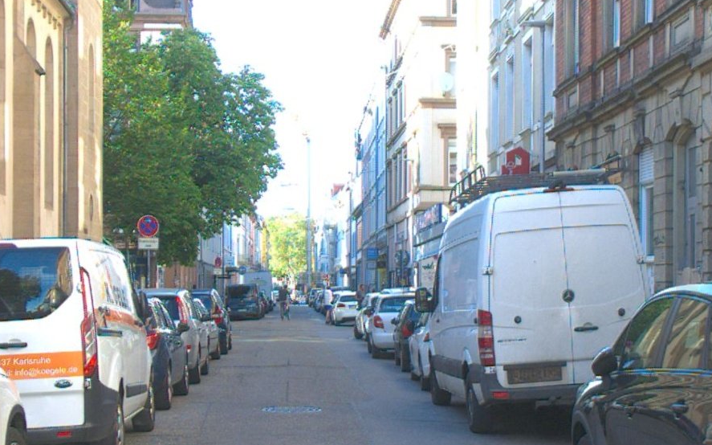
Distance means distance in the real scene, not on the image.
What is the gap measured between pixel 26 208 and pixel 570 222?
19047 mm

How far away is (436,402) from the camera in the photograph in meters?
18.4

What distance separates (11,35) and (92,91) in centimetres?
960

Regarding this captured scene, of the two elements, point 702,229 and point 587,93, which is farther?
point 587,93

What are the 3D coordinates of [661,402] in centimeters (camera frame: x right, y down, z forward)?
(170, 95, 722)

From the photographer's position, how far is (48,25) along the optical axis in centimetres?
3457

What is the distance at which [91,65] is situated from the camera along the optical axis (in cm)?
3973

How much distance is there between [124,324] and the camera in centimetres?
1174

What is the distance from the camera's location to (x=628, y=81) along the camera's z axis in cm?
2344

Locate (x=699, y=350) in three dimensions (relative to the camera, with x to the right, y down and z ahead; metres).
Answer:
(1.79, 0.64, 6.78)

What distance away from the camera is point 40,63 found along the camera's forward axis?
1318 inches

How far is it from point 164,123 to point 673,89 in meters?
25.1

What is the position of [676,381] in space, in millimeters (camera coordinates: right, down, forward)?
(1725, 819, 6994)

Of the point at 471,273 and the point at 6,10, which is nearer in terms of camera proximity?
the point at 471,273

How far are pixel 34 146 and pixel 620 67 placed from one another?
46.0 ft

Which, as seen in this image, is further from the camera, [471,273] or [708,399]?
[471,273]

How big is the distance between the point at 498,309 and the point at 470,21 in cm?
2998

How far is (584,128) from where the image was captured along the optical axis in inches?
1039

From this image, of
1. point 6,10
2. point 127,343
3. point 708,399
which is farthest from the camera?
point 6,10

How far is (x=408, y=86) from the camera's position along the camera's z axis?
65907 millimetres

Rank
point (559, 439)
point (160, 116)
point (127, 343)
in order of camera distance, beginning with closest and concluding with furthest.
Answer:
point (127, 343), point (559, 439), point (160, 116)

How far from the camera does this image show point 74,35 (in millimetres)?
36766

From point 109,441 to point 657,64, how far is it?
13227 millimetres
